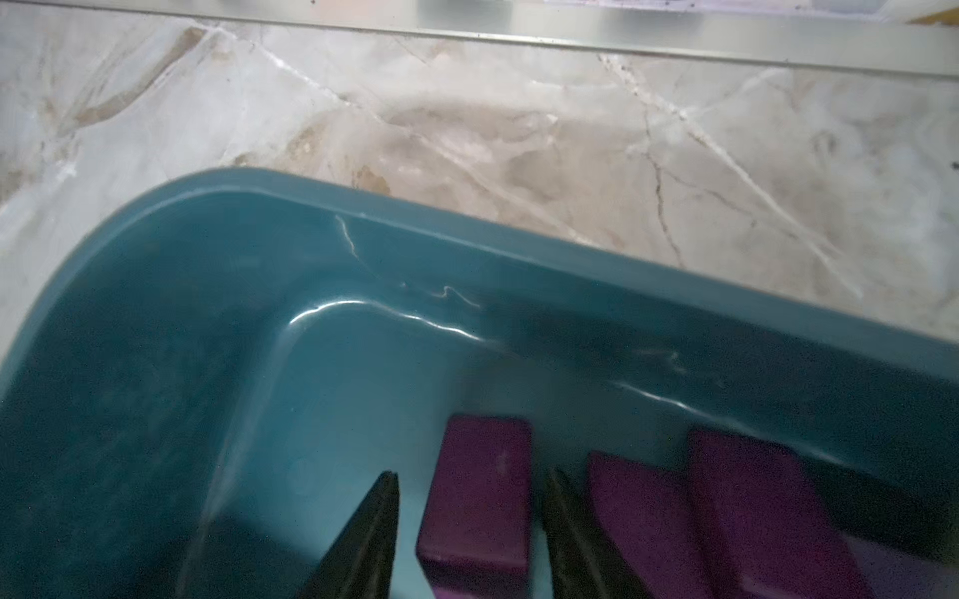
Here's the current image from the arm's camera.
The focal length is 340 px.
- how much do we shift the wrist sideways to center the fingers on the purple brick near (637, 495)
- Right: 47 millimetres
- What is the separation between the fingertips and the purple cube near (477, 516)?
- 7 millimetres
